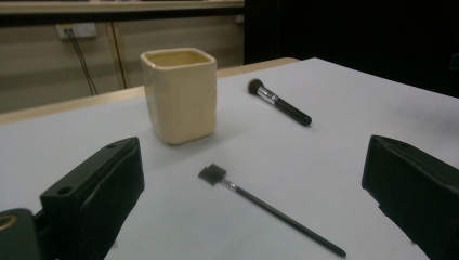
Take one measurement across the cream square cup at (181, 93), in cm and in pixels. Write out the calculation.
Physical span: about 13.4 cm
Opposite edges: (177, 47), (186, 142)
Span in pixels = sqrt((186 - 177)^2 + (142 - 47)^2) = 95 px
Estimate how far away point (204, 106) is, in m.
0.30
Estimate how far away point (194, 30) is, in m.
1.64
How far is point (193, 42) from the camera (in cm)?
167.7
